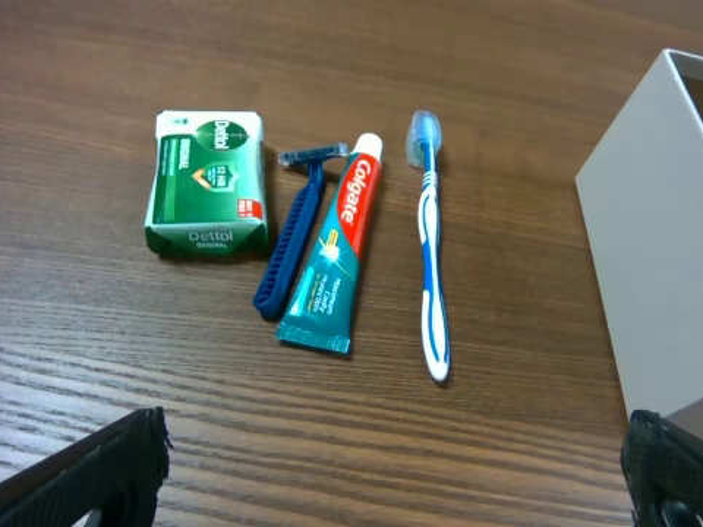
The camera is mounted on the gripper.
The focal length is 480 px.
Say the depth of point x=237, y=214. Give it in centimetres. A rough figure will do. 24 cm
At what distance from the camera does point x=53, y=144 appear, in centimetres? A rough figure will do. 29 cm
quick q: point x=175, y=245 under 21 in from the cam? yes
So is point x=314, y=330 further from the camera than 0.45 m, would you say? no
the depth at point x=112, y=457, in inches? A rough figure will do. 3 in
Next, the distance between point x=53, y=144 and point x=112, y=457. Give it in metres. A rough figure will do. 0.27 m
